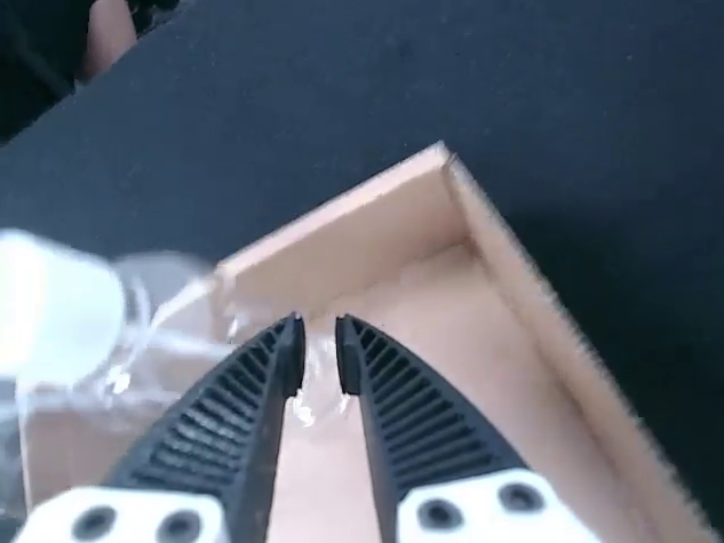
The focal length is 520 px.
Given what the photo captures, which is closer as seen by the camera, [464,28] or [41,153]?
[464,28]

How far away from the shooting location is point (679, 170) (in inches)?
6.29

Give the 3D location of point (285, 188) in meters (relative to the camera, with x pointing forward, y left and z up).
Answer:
(0.210, 0.031, 0.034)

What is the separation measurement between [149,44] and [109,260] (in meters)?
0.11

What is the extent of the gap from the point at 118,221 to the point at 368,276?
0.13 metres

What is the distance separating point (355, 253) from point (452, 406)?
7.4cm

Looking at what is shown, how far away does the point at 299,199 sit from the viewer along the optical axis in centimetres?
20.6

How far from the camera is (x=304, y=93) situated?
219mm

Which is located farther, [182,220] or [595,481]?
[182,220]

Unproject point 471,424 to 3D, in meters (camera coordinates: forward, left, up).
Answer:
(0.092, -0.019, -0.027)

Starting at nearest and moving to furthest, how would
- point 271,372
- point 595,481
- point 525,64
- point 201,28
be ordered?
point 271,372 < point 595,481 < point 525,64 < point 201,28

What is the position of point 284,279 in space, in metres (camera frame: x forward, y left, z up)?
(0.163, 0.024, -0.003)

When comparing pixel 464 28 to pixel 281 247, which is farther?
pixel 464 28

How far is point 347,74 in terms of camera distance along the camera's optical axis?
215 mm

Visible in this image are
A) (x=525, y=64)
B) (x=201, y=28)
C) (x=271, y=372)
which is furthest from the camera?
(x=201, y=28)

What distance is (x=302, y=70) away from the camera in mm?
223

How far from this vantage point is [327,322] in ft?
0.60

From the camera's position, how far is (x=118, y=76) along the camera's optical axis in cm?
25.7

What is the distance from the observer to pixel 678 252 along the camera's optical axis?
15.4cm

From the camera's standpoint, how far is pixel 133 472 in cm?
8.2

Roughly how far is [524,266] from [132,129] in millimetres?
201

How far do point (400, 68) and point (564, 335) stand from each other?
0.13 m

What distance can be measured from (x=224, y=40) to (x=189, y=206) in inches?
3.19
